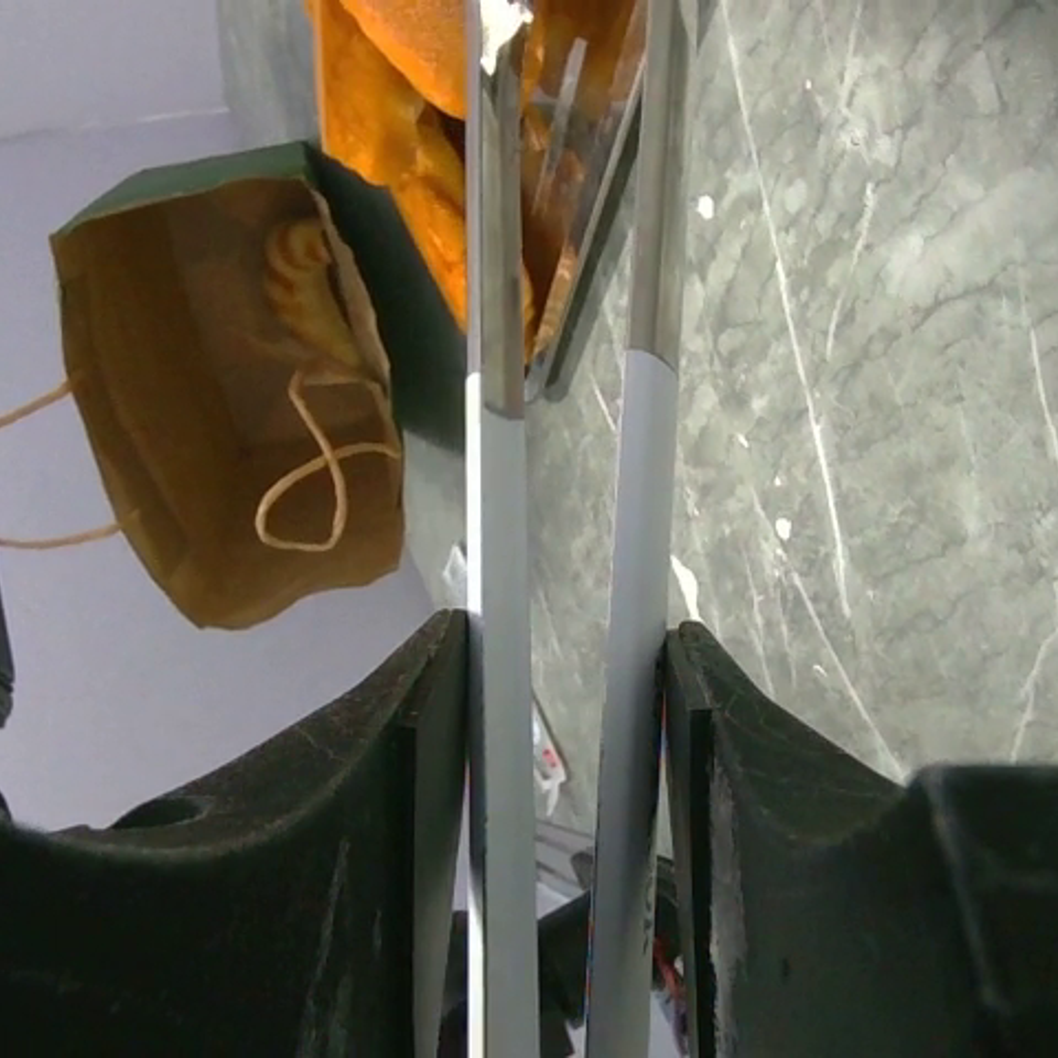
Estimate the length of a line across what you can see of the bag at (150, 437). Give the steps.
Real size ≈ 20.2 cm
Edge pixels: (70, 220), (221, 627)
Apparent size = √((221 - 70)² + (627 - 220)²) = 434 px
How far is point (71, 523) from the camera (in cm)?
77.9
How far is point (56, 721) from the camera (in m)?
0.743
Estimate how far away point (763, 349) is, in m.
0.262
